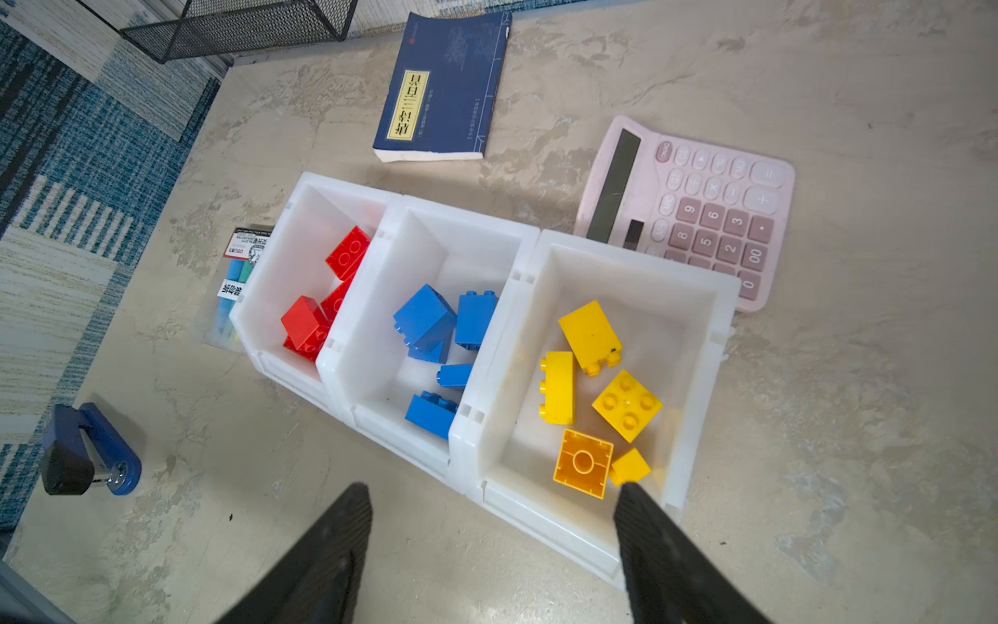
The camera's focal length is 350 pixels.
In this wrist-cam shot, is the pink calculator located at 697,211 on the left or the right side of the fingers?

right

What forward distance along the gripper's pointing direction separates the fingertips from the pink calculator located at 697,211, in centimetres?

20.8 centimetres

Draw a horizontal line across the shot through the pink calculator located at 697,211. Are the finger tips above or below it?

below

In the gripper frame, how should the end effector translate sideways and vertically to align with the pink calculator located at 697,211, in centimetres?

16.0 centimetres right / 2.8 centimetres up

